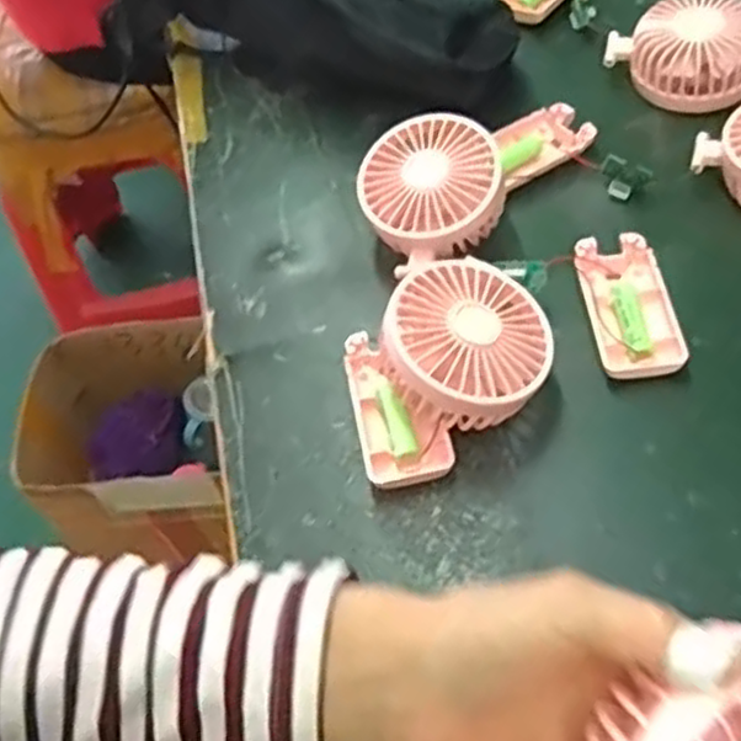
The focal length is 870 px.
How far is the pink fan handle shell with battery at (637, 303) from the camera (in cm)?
50.1
